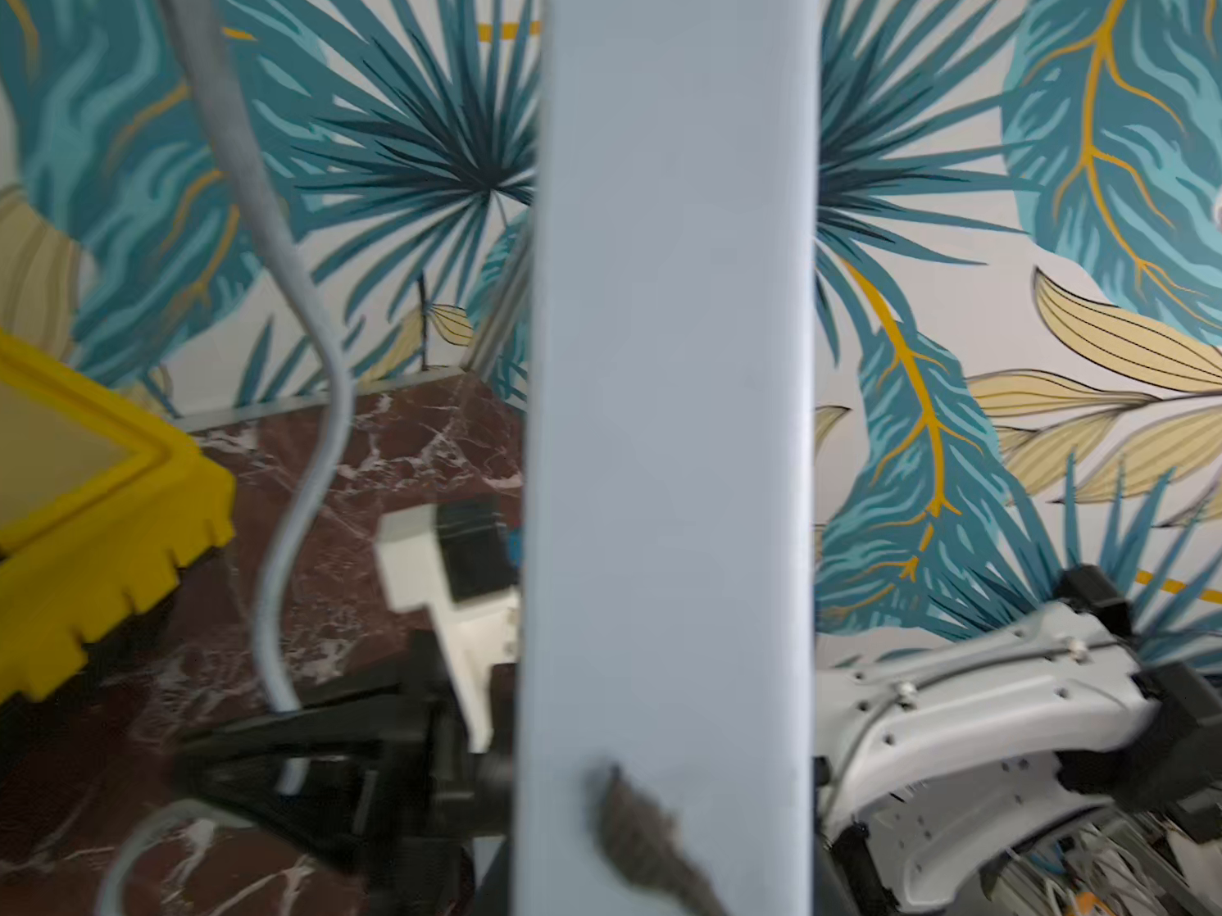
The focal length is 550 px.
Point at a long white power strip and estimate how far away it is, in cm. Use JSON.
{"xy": [672, 392], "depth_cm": 5.1}
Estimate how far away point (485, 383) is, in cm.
94.7
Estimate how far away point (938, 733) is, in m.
0.289
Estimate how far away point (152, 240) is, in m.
0.446
